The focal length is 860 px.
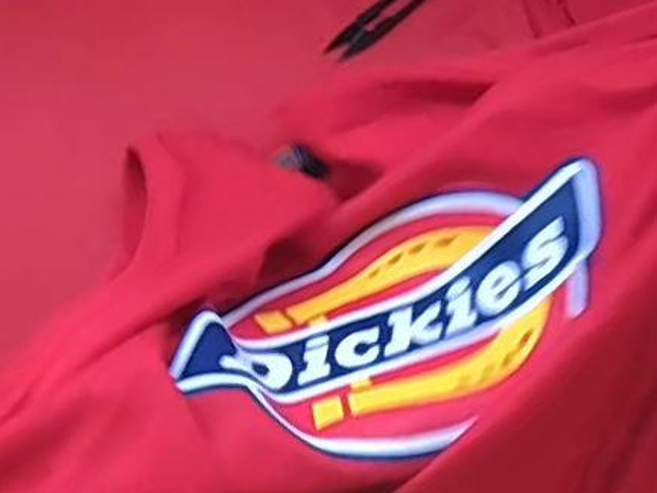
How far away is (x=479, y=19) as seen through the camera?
2.033 ft

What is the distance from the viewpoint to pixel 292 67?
1.984ft

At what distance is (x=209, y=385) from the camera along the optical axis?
1.137 feet

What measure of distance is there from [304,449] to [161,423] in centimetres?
5.6

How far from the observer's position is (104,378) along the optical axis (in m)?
0.335

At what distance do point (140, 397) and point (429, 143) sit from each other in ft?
0.645

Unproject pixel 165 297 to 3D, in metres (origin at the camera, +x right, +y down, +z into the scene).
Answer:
(-0.071, 0.023, 0.375)

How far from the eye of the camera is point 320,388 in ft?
1.220

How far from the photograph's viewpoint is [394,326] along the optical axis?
1.327ft

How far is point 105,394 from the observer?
332 mm

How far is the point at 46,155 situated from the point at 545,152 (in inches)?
12.89

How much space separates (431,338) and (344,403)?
0.189 ft

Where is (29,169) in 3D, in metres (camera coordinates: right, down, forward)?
(-0.195, -0.050, 0.565)

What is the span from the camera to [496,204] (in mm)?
417

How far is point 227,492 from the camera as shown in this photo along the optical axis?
1.077 ft

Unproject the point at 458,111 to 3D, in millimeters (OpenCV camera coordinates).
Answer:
(64, -66, 434)

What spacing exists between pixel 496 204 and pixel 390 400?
114mm

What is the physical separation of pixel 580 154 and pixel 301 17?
28.6cm
